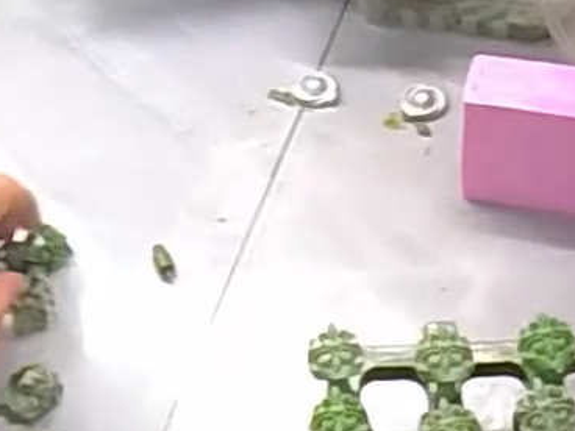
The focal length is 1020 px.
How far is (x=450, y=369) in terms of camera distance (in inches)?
14.02

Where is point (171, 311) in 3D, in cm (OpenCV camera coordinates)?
(-5.3, 4.4, 46.9)

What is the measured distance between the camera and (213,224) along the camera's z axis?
496 millimetres

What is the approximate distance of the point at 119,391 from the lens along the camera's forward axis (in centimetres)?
44.6

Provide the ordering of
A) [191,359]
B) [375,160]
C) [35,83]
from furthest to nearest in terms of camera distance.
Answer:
[35,83] > [375,160] > [191,359]

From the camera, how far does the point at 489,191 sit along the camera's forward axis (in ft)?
1.533

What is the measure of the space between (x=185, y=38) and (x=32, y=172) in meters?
0.122

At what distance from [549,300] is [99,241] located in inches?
8.36

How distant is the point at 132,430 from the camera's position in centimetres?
43.3

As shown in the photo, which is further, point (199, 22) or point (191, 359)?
point (199, 22)

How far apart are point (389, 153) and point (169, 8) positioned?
17.4 centimetres

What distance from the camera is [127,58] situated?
0.575 m

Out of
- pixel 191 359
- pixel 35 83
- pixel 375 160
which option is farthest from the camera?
pixel 35 83

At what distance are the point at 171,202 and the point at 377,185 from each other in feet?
0.335

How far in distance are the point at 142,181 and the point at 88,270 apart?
0.187ft

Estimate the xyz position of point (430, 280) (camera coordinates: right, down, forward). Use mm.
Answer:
(66, 30, 465)

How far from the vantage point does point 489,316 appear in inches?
17.74

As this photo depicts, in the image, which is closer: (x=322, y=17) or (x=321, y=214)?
(x=321, y=214)

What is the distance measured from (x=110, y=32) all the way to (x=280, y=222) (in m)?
0.177

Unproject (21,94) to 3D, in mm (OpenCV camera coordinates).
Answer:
(-145, -66, 562)

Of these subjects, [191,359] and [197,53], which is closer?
[191,359]

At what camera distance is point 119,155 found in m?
0.527

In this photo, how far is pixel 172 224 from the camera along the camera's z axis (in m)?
0.497
